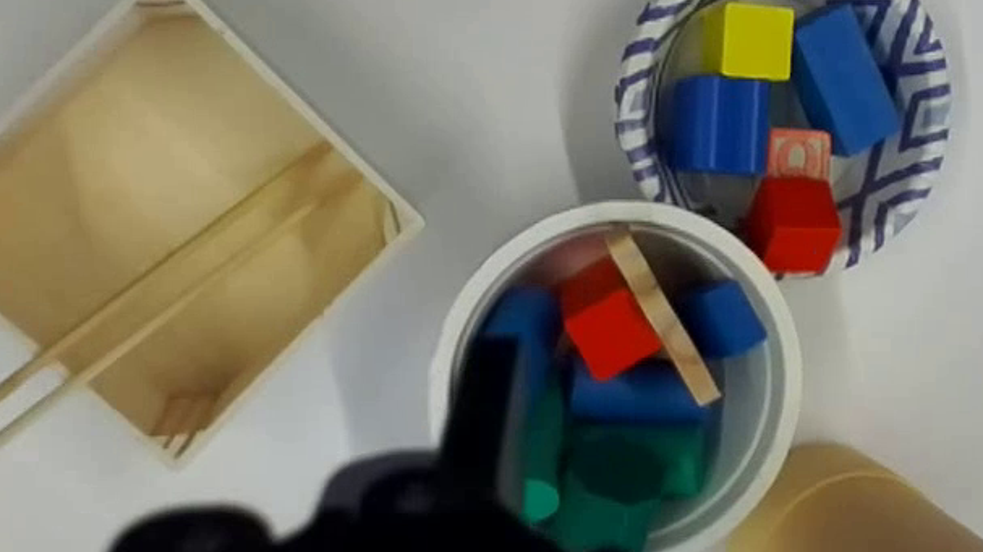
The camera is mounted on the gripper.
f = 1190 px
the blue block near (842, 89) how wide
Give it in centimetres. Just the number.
3.5
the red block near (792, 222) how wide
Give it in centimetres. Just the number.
4.3
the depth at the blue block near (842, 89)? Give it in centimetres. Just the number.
51.1
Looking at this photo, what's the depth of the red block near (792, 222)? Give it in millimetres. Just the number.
489
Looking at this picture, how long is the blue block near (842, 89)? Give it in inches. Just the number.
2.4
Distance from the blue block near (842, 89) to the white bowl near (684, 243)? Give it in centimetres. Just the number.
9.9
